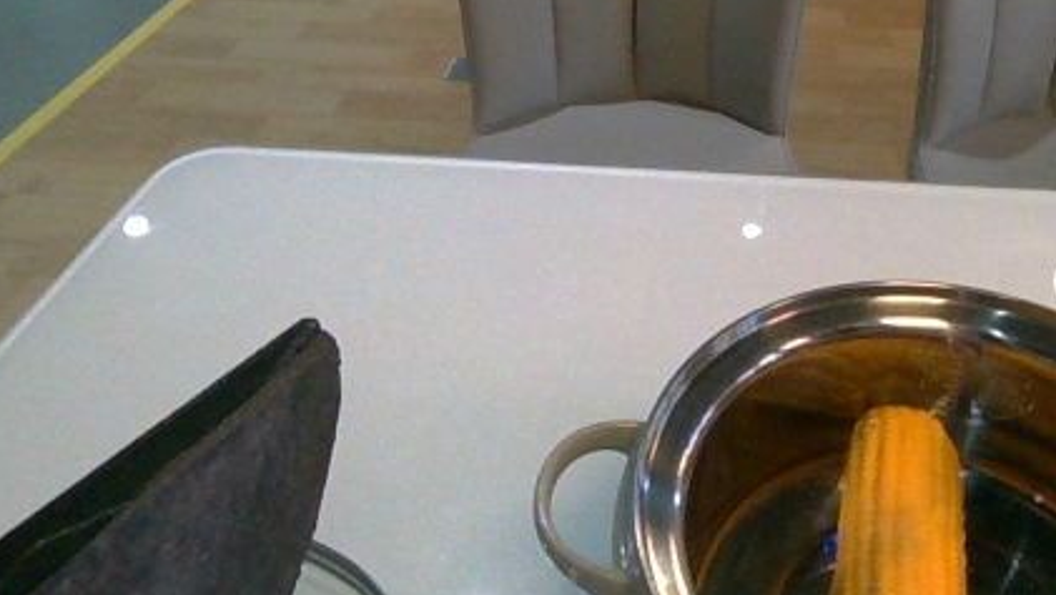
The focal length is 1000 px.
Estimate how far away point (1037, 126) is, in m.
1.47
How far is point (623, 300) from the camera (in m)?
0.67
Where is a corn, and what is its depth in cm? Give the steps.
Position in the image: (896, 553)
Edge pixels: (836, 572), (966, 572)
Apparent span = 966 - 836 = 130 px
Physical span ~ 4.4 cm
Distance = focal length * physical span / apparent span = 1000 * 4.4 / 130 = 33.8 cm
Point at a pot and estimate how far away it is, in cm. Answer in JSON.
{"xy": [670, 543], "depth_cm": 34.4}
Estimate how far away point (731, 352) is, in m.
0.41
